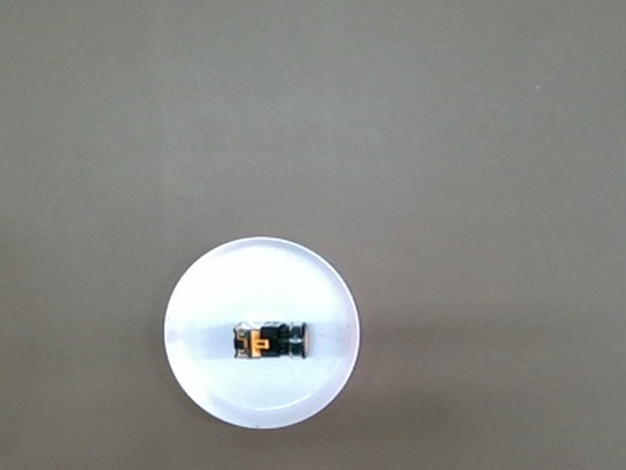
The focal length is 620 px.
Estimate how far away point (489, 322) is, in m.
0.60
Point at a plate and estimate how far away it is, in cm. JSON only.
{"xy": [253, 280], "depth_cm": 59.4}
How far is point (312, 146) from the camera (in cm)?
57.3
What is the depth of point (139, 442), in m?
0.62
